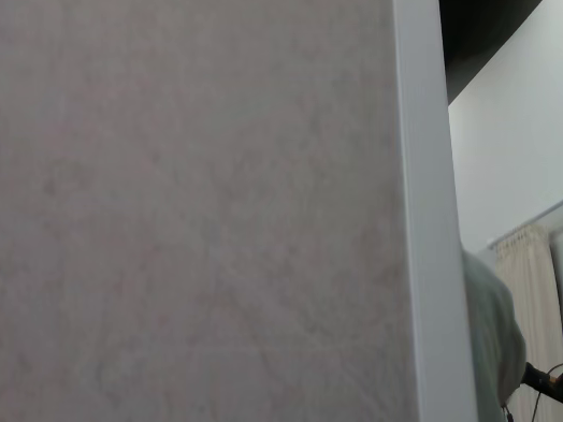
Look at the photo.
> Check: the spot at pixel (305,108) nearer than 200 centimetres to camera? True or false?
true
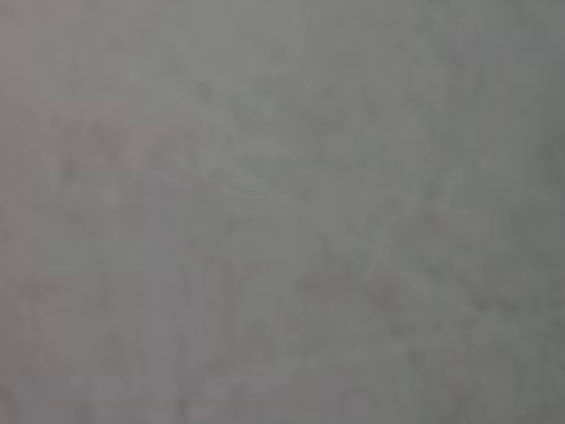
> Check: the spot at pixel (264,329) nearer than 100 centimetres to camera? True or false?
true
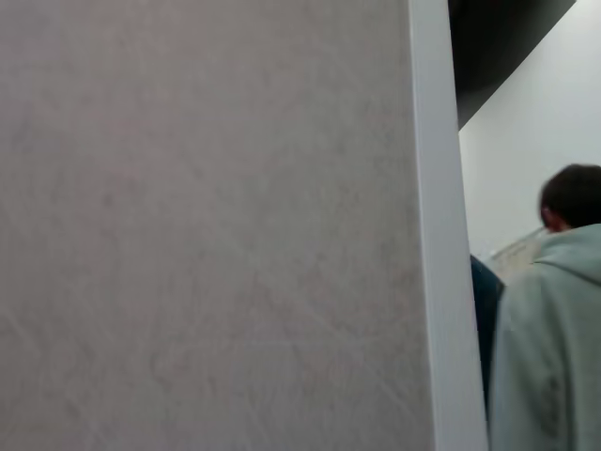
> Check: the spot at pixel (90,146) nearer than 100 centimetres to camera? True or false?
true
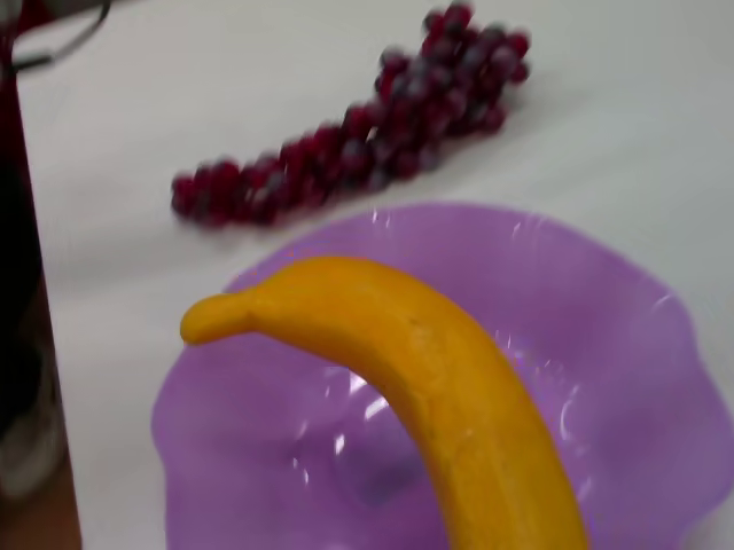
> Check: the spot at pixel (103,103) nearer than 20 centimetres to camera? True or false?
false
